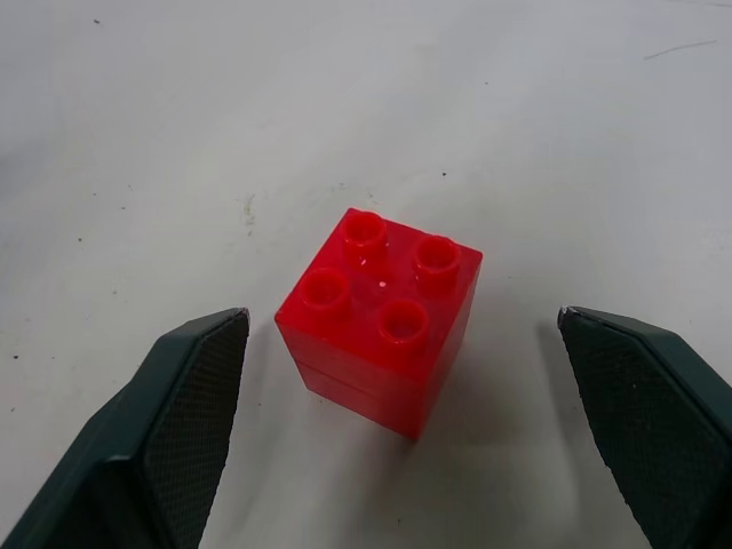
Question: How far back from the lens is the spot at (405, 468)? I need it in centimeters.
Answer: Around 9.8 centimeters.

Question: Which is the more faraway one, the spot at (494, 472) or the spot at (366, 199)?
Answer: I think the spot at (366, 199).

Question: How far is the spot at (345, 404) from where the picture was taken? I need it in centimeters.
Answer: That's 10.3 centimeters.

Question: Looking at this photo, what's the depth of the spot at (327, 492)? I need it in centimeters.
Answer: Roughly 9.6 centimeters.

